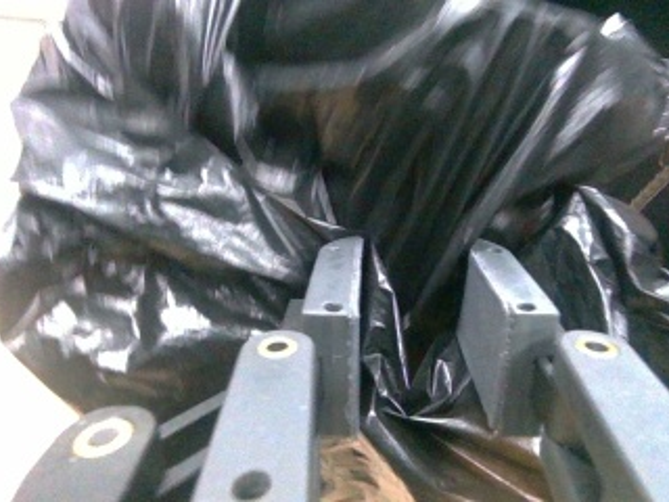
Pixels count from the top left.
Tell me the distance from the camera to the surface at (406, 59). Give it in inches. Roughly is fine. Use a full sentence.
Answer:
From the lens, the surface at (406, 59) is about 4 inches away.
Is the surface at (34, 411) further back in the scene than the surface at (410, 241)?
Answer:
Yes
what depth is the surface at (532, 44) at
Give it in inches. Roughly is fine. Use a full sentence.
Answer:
The estimated depth of the surface at (532, 44) from the camera is 4 inches.
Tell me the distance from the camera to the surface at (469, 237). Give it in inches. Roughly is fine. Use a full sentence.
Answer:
The surface at (469, 237) appears at a camera distance of 4 inches.
